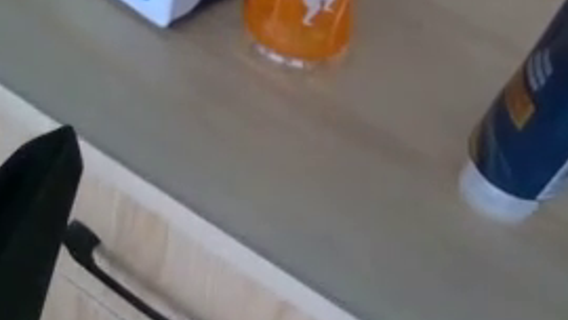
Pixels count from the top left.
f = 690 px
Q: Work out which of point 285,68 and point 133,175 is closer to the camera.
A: point 133,175
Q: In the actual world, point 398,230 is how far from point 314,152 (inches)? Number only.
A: 2.6
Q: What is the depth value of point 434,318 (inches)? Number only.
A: 13.3
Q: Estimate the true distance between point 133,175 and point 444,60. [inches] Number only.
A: 9.4
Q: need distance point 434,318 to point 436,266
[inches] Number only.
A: 1.2
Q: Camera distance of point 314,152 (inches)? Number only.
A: 15.5
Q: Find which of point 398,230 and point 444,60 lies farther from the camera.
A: point 444,60
